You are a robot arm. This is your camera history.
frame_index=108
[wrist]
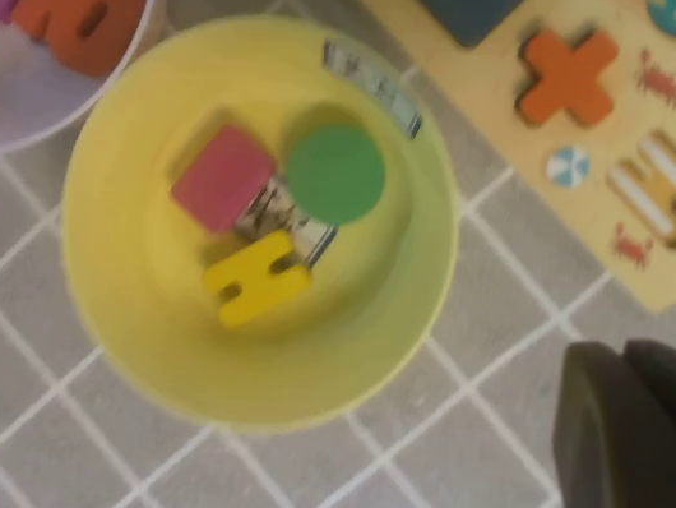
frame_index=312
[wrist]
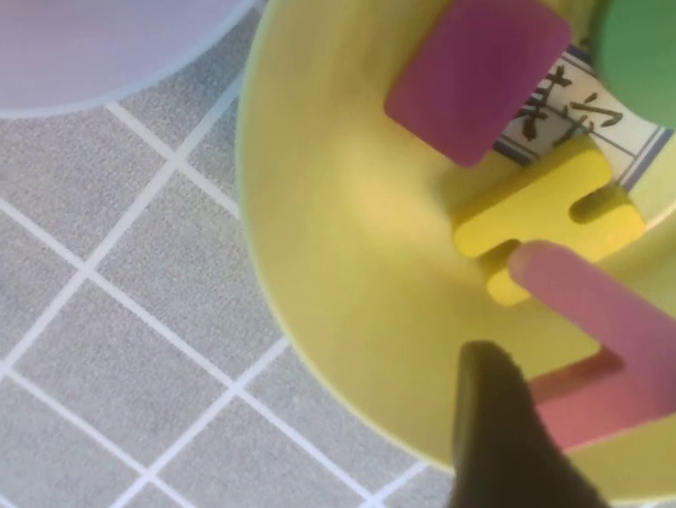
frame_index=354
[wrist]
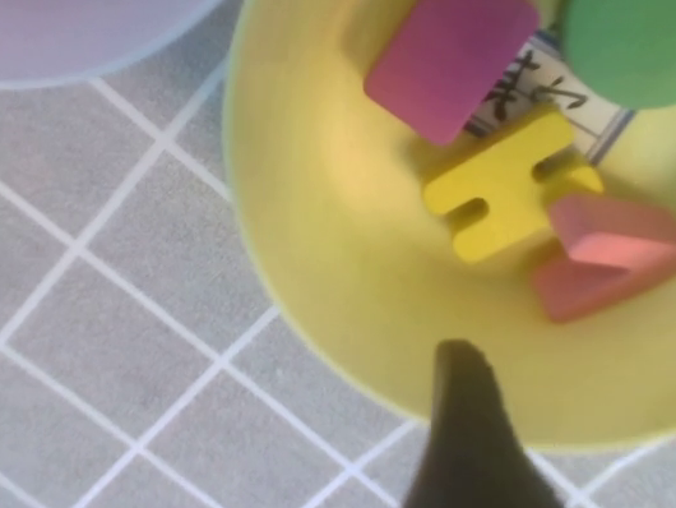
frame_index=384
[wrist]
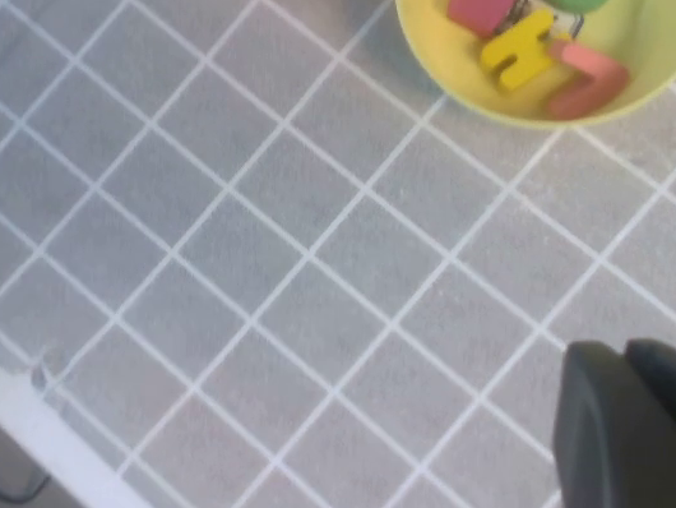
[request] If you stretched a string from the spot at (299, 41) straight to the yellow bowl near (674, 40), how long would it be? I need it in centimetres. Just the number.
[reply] 15.6
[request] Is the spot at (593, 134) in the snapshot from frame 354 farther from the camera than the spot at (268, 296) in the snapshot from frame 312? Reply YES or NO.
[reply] YES.
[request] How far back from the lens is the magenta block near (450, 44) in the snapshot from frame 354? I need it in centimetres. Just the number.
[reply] 15.8
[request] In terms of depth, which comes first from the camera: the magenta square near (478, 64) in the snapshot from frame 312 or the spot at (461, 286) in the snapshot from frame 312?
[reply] magenta square near (478, 64) in the snapshot from frame 312
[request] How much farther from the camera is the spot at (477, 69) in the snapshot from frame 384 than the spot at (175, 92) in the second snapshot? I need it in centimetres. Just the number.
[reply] 16.7
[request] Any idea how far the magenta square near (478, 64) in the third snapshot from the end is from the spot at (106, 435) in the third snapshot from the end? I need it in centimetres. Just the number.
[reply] 13.9
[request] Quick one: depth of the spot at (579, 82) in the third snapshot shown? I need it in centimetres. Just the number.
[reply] 16.8
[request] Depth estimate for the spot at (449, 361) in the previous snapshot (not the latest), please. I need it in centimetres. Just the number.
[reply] 10.8
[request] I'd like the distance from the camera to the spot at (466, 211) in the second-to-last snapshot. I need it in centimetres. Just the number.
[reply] 17.9
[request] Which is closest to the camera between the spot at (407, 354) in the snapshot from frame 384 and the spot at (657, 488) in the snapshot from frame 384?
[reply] spot at (657, 488) in the snapshot from frame 384
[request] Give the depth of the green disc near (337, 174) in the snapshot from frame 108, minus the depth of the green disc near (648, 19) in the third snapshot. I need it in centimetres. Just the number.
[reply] 10.8
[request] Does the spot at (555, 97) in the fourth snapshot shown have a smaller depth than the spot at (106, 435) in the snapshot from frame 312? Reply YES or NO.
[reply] NO.
